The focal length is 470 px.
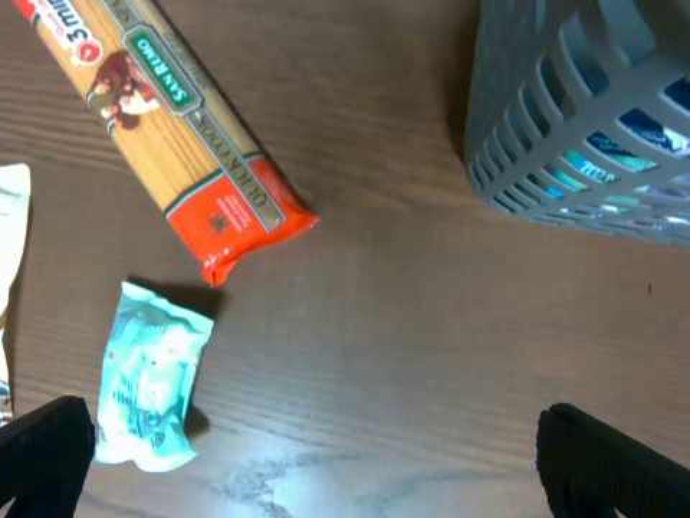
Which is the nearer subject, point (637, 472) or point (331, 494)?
point (637, 472)

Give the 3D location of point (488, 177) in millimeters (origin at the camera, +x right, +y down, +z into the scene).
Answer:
(87, -50, 292)

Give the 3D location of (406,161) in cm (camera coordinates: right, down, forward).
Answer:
(4.6, -7.4, 36.2)

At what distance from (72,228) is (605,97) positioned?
35.2 cm

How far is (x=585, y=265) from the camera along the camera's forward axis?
360 mm

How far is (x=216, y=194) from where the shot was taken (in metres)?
0.318

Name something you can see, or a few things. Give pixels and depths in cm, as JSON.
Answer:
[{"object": "teal packet", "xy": [150, 377], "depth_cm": 30.4}, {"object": "pasta box", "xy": [161, 123], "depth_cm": 32.2}]

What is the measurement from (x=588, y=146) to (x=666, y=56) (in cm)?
5.9

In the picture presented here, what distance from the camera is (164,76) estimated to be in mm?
328

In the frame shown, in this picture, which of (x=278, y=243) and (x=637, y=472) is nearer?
(x=637, y=472)

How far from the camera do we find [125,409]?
11.64 inches

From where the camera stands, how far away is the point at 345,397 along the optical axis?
1.123 feet

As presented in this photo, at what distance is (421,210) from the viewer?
0.359 meters

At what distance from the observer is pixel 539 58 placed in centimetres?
16.9

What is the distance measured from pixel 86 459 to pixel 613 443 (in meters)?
0.098

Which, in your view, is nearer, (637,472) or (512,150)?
(637,472)

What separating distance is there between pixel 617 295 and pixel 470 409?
138 millimetres

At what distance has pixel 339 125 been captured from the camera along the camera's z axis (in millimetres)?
363
